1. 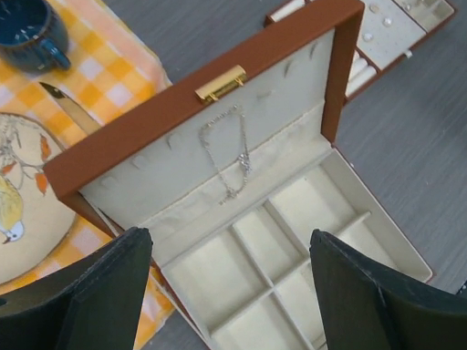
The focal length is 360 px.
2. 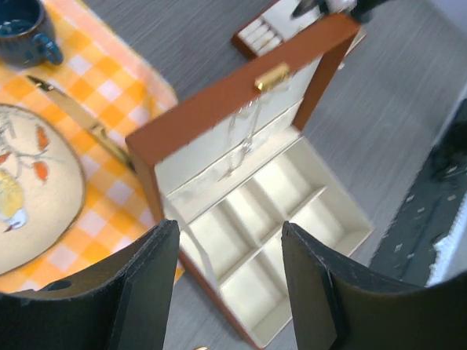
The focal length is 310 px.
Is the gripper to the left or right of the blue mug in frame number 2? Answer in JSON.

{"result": "right"}

